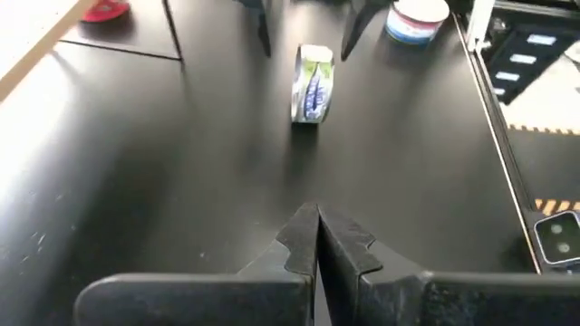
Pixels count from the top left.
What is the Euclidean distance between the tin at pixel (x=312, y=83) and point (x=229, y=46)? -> 19.2 cm
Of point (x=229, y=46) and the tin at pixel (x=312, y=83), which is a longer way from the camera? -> point (x=229, y=46)
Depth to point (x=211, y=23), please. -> 44.6 cm
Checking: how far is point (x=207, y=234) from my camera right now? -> 28.0 cm
